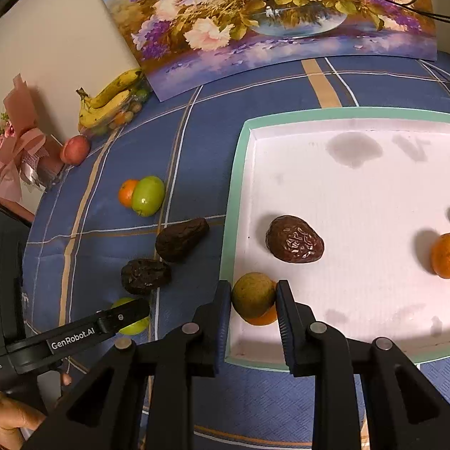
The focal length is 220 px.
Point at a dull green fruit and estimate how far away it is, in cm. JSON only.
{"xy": [254, 294], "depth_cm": 11.1}
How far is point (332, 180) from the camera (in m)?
0.19
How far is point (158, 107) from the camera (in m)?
0.37
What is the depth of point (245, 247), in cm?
19.0
